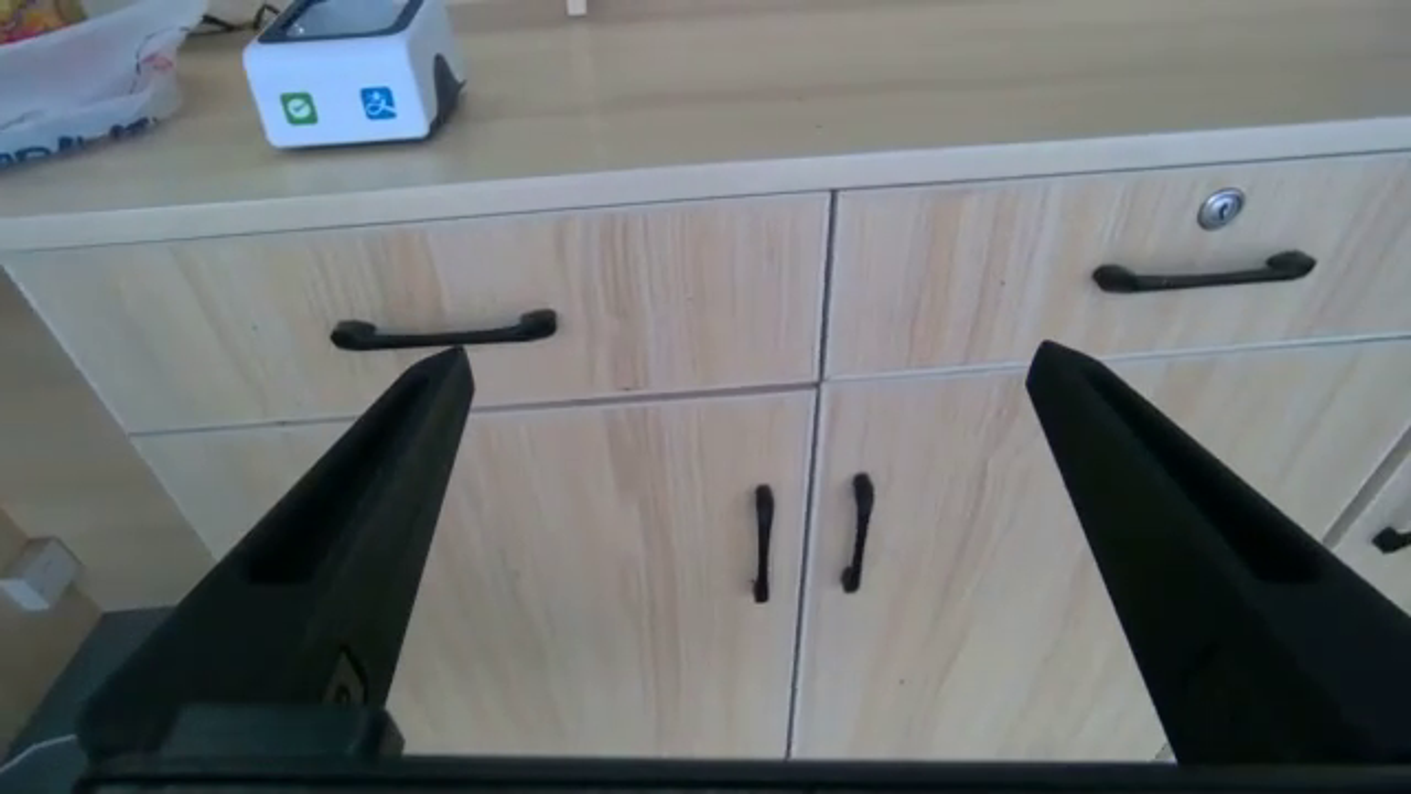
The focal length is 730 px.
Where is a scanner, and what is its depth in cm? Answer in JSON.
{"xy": [349, 71], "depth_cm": 39.6}
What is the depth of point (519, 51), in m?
0.565
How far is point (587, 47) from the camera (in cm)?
56.3
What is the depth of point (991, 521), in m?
0.627
